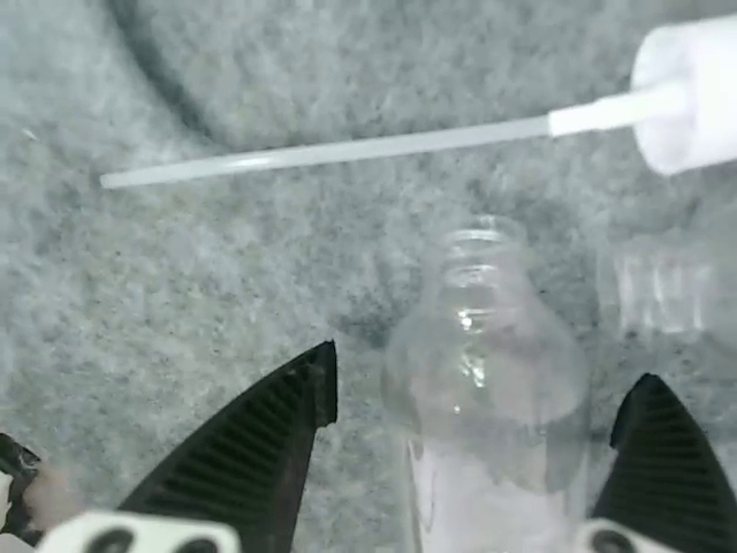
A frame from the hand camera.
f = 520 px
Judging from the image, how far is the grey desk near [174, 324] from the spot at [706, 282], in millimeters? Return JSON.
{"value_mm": 122}
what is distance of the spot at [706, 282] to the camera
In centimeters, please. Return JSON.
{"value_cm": 11.4}
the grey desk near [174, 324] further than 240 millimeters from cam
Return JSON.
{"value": false}
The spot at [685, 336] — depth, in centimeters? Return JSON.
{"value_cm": 12.0}
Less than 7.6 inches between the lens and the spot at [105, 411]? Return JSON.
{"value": true}
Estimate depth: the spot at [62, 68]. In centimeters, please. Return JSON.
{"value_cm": 10.2}
